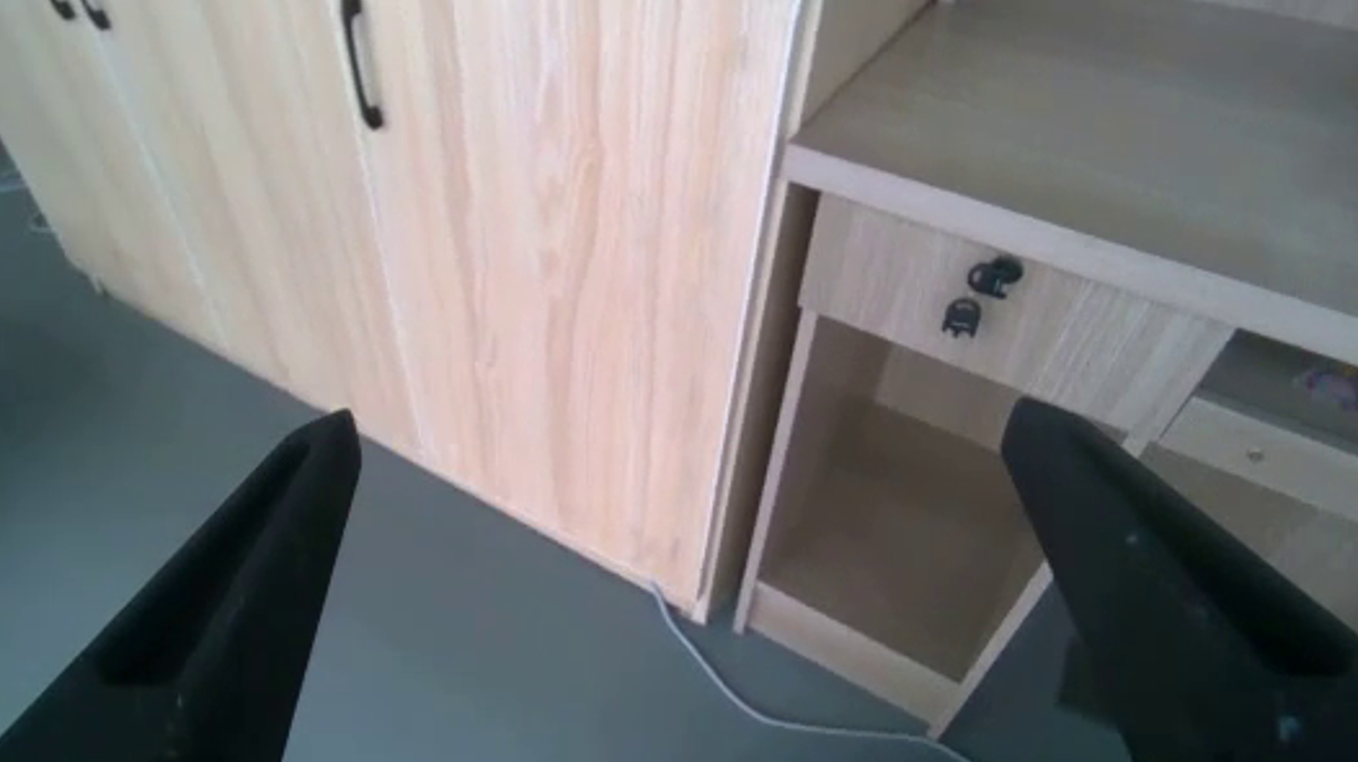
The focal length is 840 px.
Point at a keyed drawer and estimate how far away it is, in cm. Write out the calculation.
Location: (1077, 342)
Opposite edges: (812, 250), (1189, 384)
Span in the image = √((1189 - 812)² + (384 - 250)²) = 400 px
Real span ≈ 27.5 cm
Depth = focal length × real span / span in the image = 840 × 27.5 / 400 = 57.8 cm
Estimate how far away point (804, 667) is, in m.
1.079
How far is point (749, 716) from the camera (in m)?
1.038
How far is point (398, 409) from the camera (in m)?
1.099
